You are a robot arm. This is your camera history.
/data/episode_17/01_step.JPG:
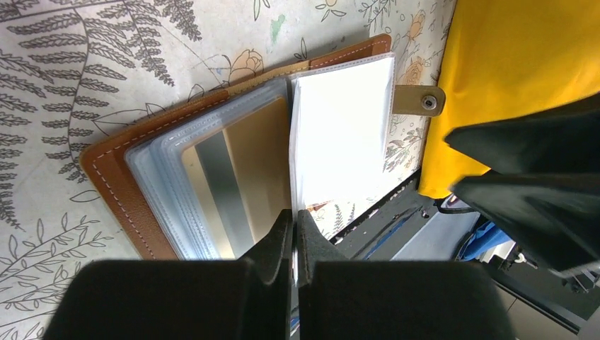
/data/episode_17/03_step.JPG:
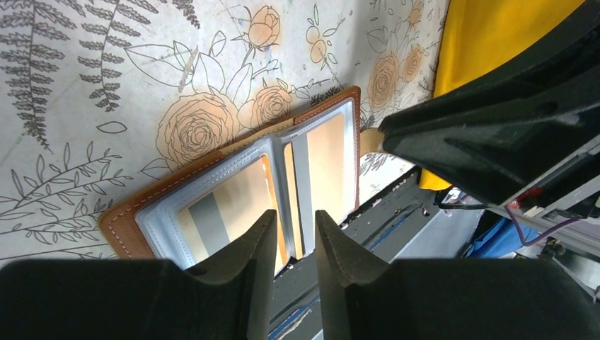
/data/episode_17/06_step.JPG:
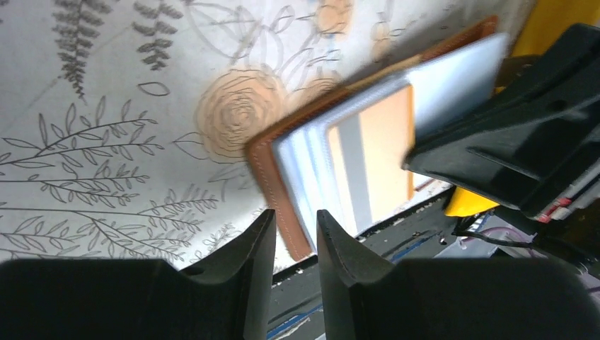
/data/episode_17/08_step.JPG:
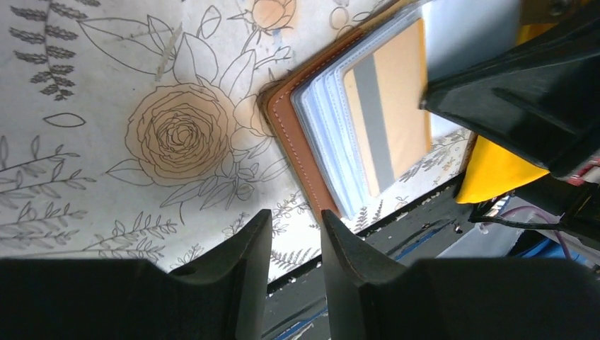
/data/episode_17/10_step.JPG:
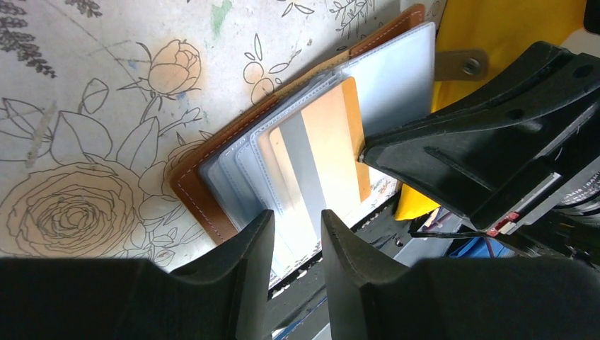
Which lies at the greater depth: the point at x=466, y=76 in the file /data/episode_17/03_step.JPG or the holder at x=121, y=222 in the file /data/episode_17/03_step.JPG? the point at x=466, y=76 in the file /data/episode_17/03_step.JPG
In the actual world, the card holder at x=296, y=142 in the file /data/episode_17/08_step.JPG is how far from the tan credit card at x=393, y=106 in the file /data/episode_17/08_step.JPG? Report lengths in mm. 57 mm
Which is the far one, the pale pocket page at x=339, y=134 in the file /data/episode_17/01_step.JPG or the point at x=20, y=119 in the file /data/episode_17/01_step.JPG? the pale pocket page at x=339, y=134 in the file /data/episode_17/01_step.JPG
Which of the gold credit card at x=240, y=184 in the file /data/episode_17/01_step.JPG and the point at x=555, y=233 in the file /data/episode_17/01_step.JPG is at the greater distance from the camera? the point at x=555, y=233 in the file /data/episode_17/01_step.JPG
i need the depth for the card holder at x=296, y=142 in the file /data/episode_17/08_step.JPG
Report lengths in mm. 139 mm
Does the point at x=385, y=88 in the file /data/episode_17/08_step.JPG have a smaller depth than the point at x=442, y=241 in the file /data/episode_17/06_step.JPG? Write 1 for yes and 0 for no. 1
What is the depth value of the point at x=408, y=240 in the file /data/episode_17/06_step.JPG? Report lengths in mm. 323 mm
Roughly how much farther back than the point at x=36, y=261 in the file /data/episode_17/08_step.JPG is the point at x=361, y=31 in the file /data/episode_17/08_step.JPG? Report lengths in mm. 101 mm
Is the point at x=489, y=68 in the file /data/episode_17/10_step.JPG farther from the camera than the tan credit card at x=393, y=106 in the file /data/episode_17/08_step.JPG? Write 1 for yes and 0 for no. 1
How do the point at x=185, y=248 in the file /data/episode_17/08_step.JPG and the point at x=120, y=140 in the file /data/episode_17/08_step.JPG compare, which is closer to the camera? the point at x=120, y=140 in the file /data/episode_17/08_step.JPG
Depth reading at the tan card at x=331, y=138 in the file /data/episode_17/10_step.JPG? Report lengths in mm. 155 mm
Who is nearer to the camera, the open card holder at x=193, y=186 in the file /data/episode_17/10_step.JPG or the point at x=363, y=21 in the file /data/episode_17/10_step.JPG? the open card holder at x=193, y=186 in the file /data/episode_17/10_step.JPG
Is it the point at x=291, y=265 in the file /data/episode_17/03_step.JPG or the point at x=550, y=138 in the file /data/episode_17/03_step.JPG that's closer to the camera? the point at x=550, y=138 in the file /data/episode_17/03_step.JPG
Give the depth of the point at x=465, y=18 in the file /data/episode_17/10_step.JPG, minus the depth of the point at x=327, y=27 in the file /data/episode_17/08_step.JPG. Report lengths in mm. 76 mm
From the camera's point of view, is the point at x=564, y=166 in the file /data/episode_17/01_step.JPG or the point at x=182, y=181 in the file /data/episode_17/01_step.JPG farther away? the point at x=564, y=166 in the file /data/episode_17/01_step.JPG
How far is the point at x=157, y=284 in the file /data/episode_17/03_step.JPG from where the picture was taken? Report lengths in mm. 33 mm
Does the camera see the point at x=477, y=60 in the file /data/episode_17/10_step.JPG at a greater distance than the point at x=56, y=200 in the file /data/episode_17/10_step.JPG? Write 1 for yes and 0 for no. 1
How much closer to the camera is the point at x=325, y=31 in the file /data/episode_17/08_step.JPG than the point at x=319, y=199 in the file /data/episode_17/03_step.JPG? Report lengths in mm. 73 mm
